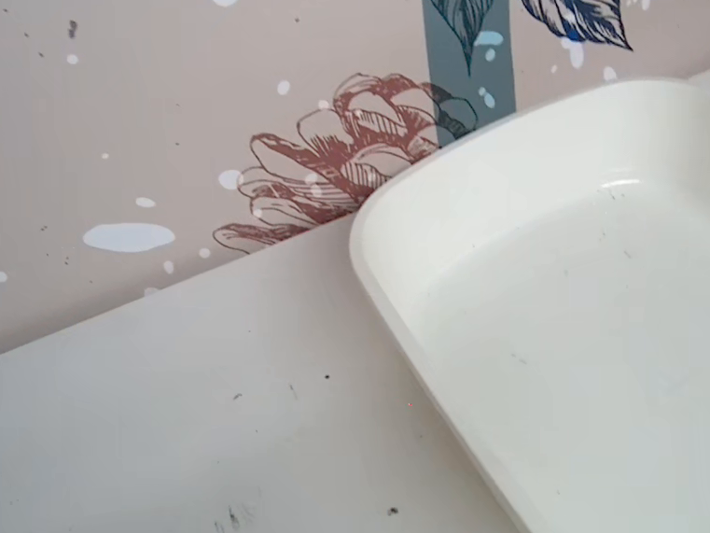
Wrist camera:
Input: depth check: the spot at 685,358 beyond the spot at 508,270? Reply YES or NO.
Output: NO.
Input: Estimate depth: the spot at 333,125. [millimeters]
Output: The picture puts the spot at 333,125 at a depth of 541mm.
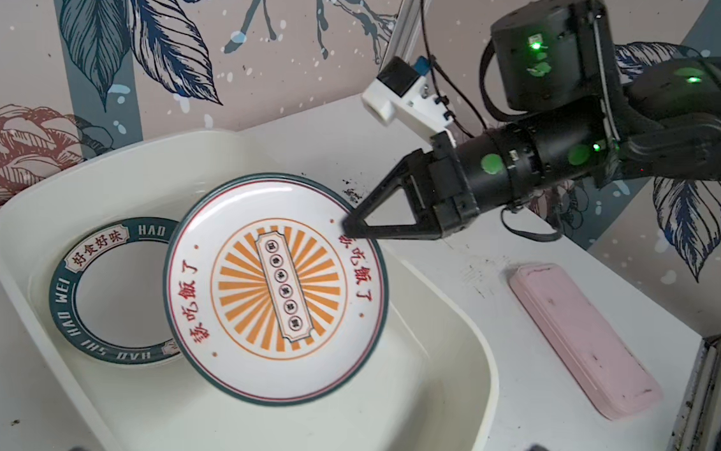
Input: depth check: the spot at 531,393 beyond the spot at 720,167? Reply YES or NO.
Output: YES.
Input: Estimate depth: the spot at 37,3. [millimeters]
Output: The picture puts the spot at 37,3 at a depth of 410mm.
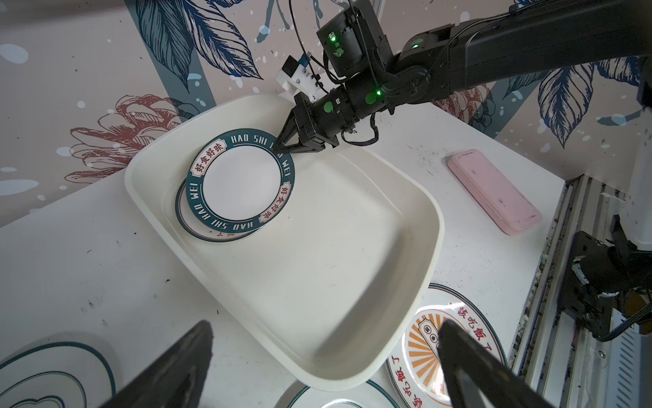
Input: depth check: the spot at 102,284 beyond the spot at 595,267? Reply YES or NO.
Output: NO.
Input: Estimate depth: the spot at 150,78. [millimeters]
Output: The picture puts the spot at 150,78 at a depth of 429mm.
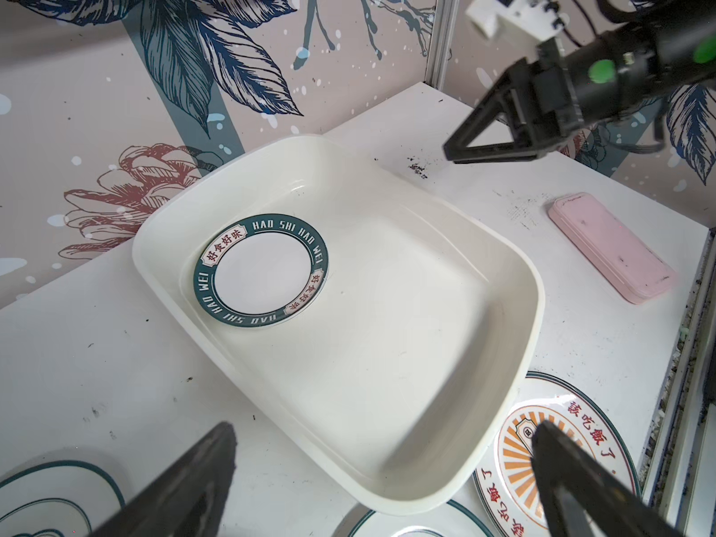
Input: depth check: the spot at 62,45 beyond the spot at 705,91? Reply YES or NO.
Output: NO.
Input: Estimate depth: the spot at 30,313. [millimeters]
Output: The picture puts the spot at 30,313 at a depth of 442mm.
